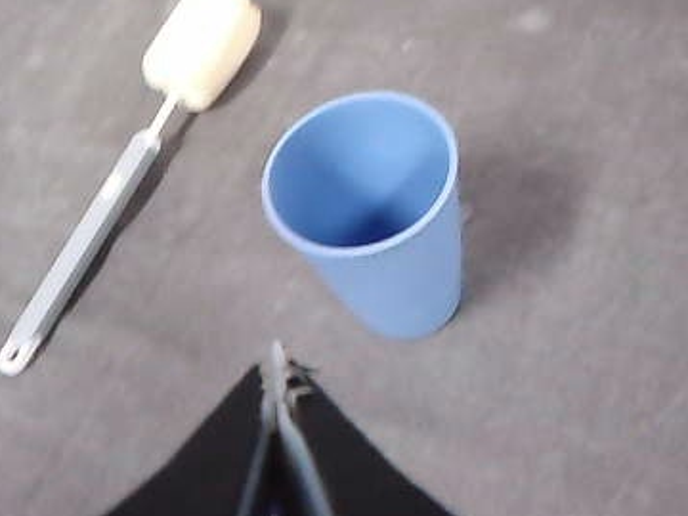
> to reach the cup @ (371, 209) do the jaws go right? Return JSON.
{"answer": true}
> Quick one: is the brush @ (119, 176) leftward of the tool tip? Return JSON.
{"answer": true}
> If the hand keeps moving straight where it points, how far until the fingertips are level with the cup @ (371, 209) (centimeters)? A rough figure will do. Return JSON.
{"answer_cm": 29}
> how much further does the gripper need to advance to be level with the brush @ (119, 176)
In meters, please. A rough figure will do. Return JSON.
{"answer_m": 0.38}
